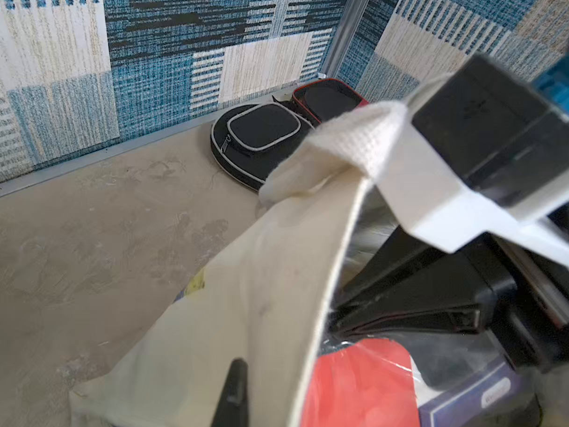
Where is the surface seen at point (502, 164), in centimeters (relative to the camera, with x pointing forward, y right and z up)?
(8.6, 5.5, 1.2)

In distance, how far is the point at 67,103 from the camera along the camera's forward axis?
0.393 metres

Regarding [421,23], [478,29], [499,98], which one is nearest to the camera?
[499,98]

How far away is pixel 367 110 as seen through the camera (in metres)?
0.092

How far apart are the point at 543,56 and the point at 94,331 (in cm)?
78.1

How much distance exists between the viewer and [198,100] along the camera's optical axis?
572 millimetres

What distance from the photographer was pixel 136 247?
381mm

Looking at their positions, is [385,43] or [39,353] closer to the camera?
[39,353]

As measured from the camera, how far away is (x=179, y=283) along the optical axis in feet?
1.225

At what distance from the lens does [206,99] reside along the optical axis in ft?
1.928

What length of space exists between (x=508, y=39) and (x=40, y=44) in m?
0.740

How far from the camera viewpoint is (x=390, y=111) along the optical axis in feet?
0.292

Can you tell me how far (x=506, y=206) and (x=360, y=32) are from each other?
31.19 inches

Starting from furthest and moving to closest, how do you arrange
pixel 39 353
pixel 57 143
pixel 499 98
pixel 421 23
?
pixel 421 23, pixel 57 143, pixel 39 353, pixel 499 98

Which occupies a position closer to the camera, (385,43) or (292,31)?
(292,31)

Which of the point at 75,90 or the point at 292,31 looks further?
the point at 292,31

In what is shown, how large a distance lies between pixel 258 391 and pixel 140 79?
19.41 inches

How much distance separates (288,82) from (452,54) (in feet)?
1.129

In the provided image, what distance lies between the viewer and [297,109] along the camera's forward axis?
65.3 centimetres

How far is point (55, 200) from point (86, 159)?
3.42 inches

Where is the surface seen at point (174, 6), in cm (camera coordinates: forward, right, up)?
(41.9, -15.9, 27.7)

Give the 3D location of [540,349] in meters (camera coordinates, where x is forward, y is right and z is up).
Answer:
(0.151, 0.109, -0.054)

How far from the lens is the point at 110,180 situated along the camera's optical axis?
1.393 ft
